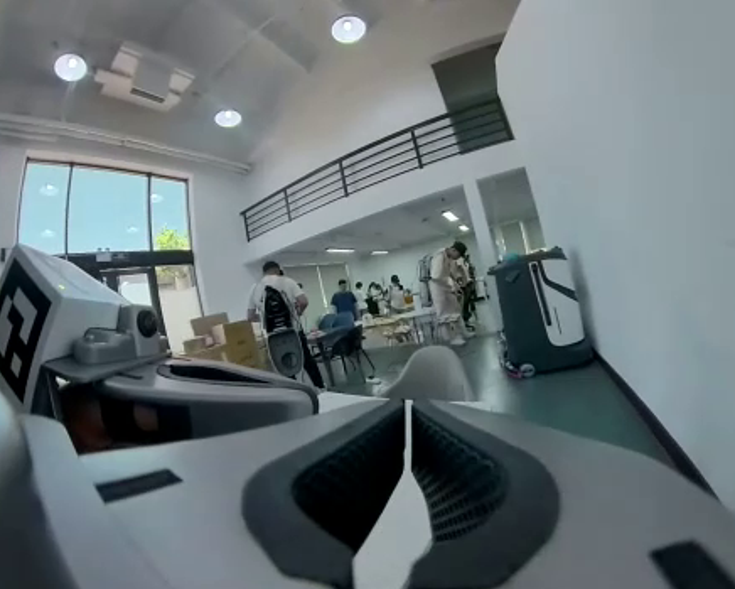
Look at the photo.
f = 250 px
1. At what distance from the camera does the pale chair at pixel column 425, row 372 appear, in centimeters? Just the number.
106.6
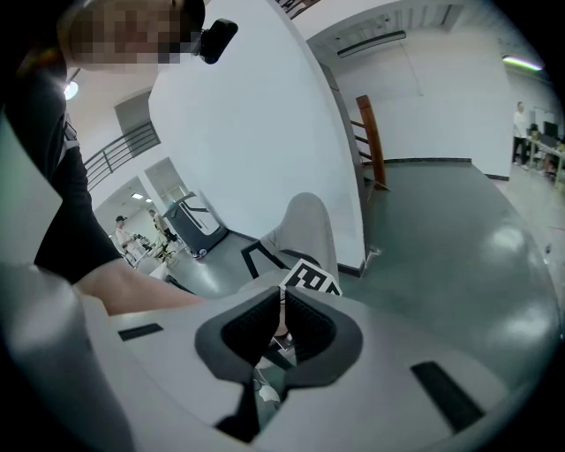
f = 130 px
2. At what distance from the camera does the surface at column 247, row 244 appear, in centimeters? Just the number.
187.6
